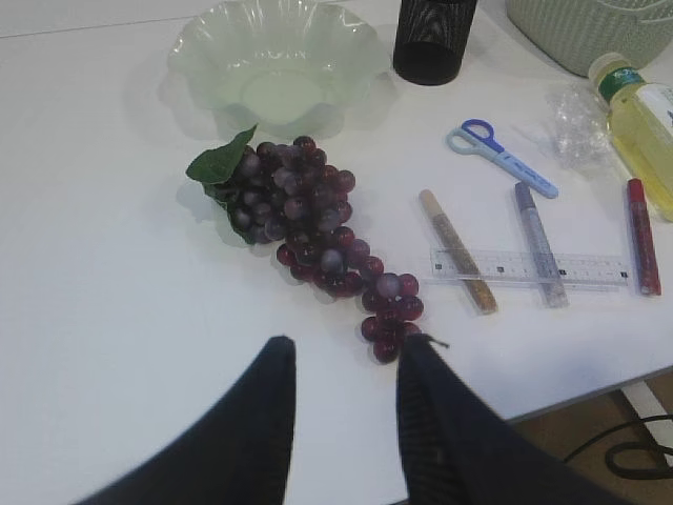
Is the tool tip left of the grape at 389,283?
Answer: yes
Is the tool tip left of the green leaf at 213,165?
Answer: no
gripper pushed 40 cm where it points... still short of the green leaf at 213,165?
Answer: no
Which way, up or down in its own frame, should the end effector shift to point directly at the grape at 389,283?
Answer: down
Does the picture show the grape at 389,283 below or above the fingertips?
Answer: above
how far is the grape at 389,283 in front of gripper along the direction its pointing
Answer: approx. 0.235 m
